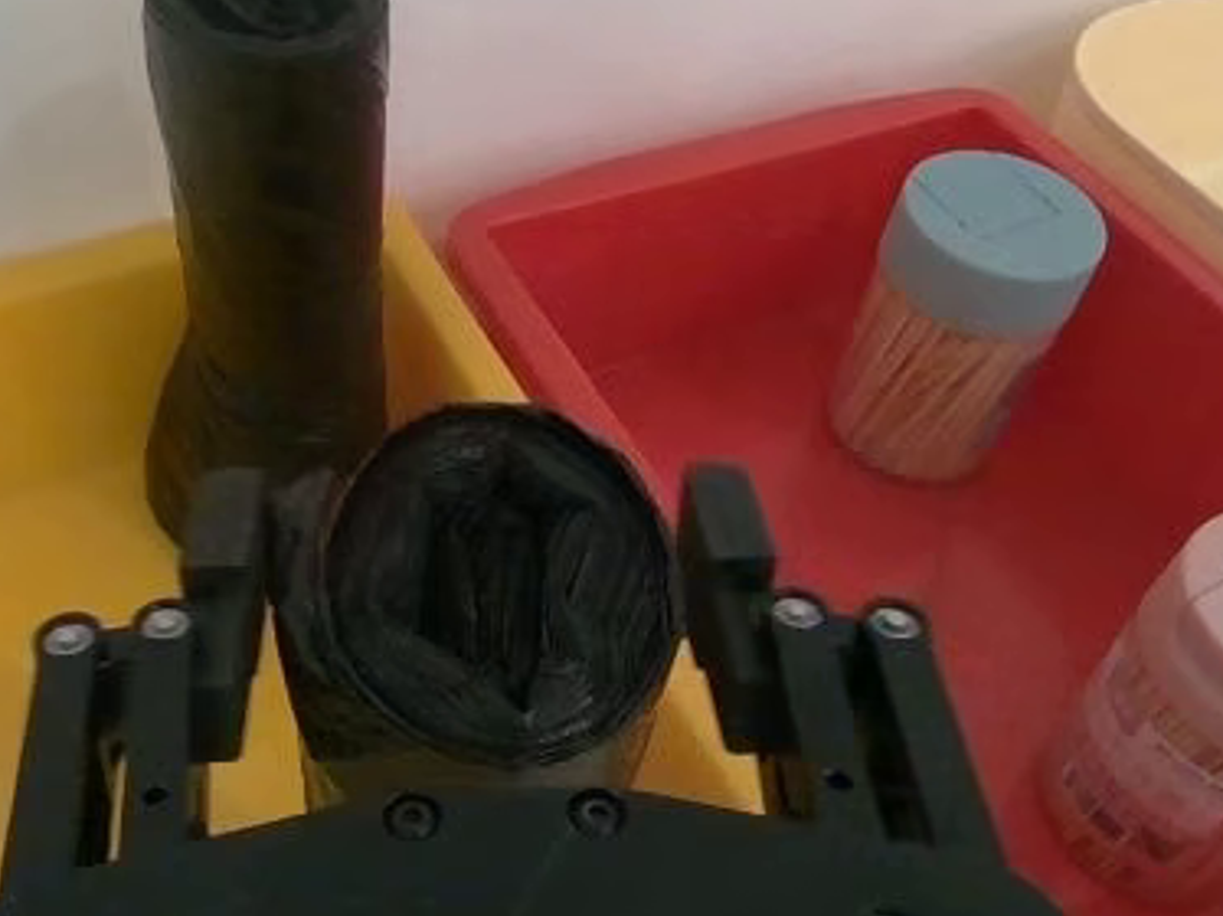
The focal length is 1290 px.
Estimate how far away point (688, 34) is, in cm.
35.7
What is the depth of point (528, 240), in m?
0.36
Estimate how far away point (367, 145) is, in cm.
25.0
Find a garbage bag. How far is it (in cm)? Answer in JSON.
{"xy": [263, 11], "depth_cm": 23.6}
